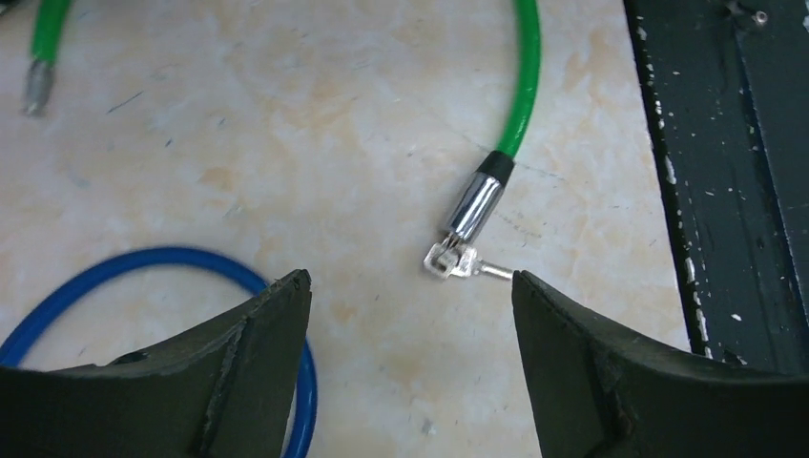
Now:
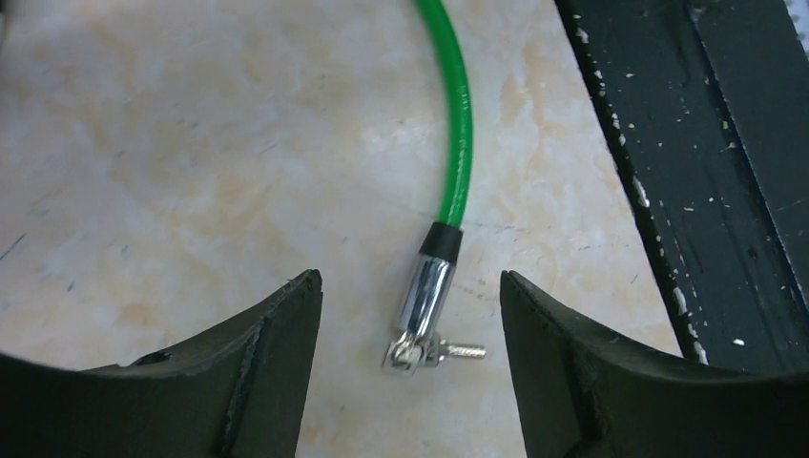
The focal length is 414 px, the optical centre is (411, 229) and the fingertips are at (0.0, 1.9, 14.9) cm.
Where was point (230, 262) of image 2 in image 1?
[309, 151]
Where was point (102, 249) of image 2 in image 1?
[203, 117]
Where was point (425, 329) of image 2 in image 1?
[468, 235]
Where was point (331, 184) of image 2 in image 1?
[408, 106]
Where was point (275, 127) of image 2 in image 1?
[371, 51]
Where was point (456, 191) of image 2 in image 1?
[515, 131]
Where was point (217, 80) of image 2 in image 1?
[331, 4]
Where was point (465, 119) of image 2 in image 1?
[533, 76]
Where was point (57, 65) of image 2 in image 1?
out of view
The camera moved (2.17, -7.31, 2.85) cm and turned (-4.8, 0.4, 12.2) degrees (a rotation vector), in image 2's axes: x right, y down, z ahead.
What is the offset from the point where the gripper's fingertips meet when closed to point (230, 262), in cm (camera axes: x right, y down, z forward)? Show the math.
Match in image 1: (309, 151)
Lens distortion: small
With the camera's turn undone = (309, 151) rotated by (4.8, -0.4, -12.2) degrees = (286, 139)
Parallax in y = 139 - 262 = -123 px
Pixels from centre = 139 - 229 = -90 px
Depth = (focal length · move down - pixels from centre · move ahead) / parallax = (414 · (-7.31) - (-90) · 2.85) / (-123) = (-3026.34 - (-256.5)) / (-123) = -2769.84 / (-123) = 22.5 cm
Right of the camera = (x - centre x) · depth / focal length = (230 - 411) · 22.5 / 414 = -9.8 cm
Down from the camera = (y - centre y) · depth / focal length = (262 - 229) · 22.5 / 414 = 1.8 cm
From the fingertips = (right, down, depth) - fingertips = (-9.8, 1.8, 22.5) - (0.0, 1.9, 14.9) = (-9.8, -0.1, 7.6) cm
Between the fingers? no
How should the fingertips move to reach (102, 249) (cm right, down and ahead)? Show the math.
Match in image 1: (203, 117)
Lens distortion: small
With the camera's turn undone = (203, 117) rotated by (4.8, -0.4, -12.2) degrees = (172, 127)
Parallax in y = 127 - 249 = -122 px
Pixels from centre = 127 - 229 = -102 px
Depth = (focal length · move down - pixels from centre · move ahead) / parallax = (414 · (-7.31) - (-102) · 2.85) / (-122) = (-3026.34 - (-290.7)) / (-122) = -2735.64 / (-122) = 22.4 cm
Right of the camera ≈ -16.9 cm
Down from the camera ≈ 1.1 cm
From the fingertips = (right, down, depth) - fingertips = (-16.9, 1.1, 22.4) - (0.0, 1.9, 14.9) = (-16.9, -0.8, 7.5) cm
Between the fingers? no
